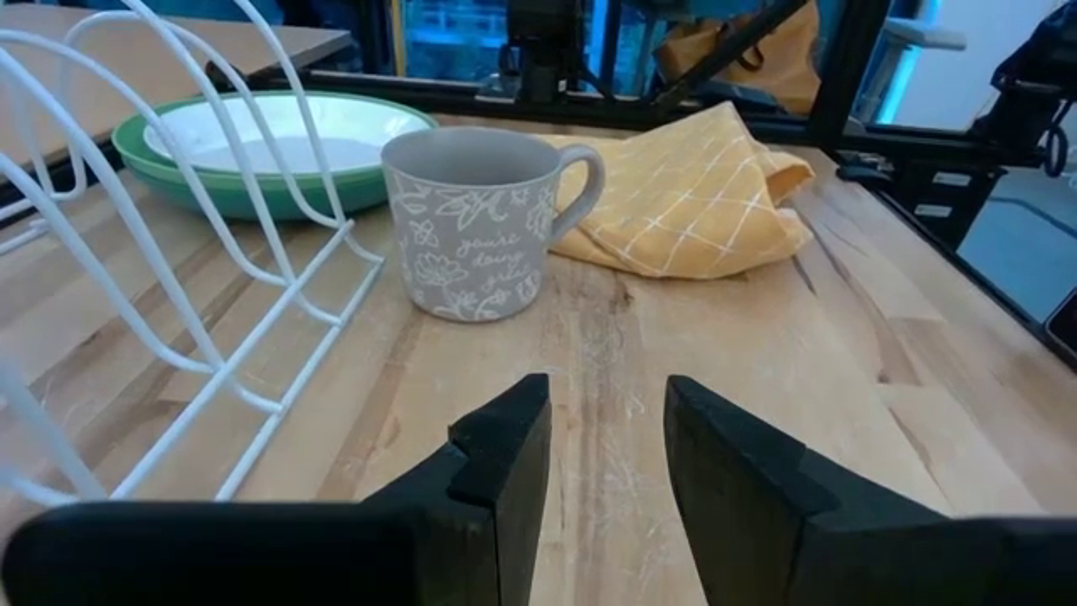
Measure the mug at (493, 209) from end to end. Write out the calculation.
True size ≈ 12.3 cm
Opposite edges: (493, 128), (493, 318)
Size in pixels = 318 - 128 = 190 px
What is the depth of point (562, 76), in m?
0.688
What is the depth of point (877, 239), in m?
0.467
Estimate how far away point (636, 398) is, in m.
0.289
